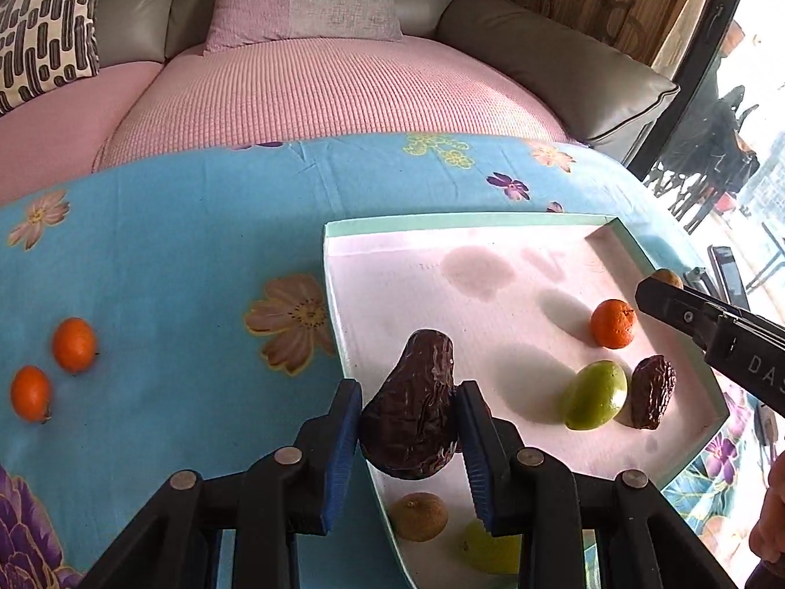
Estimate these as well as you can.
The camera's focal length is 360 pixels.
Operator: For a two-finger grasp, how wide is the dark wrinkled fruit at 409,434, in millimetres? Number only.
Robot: 27
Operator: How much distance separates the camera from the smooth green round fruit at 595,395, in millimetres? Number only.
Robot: 184
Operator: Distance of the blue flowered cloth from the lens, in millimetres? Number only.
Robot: 223
